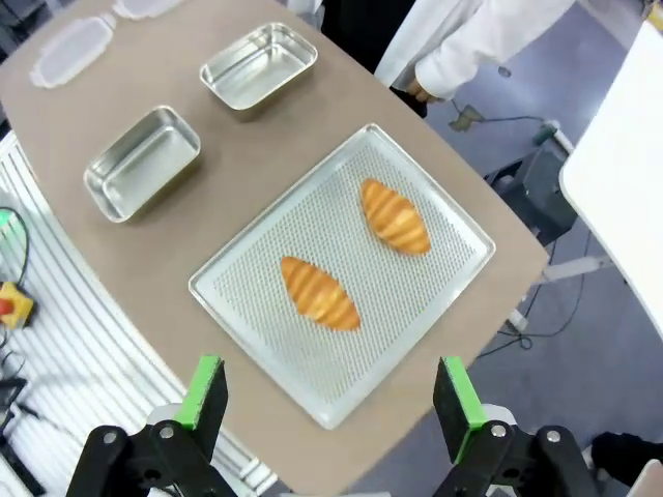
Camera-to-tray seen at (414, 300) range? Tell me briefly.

The camera is 22.6 inches from the tray seen at (414, 300).

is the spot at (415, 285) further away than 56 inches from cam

No

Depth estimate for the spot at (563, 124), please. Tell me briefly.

Roughly 69.2 inches from the viewpoint.

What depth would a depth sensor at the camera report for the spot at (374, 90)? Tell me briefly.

Looks like 25.1 inches.

